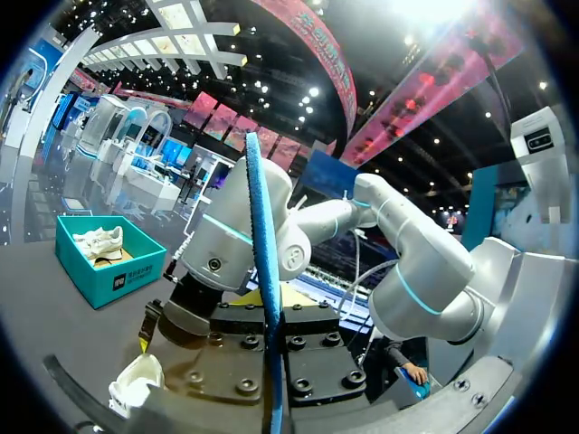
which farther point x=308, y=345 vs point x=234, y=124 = point x=234, y=124
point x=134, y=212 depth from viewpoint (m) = 3.17
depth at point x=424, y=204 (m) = 5.53
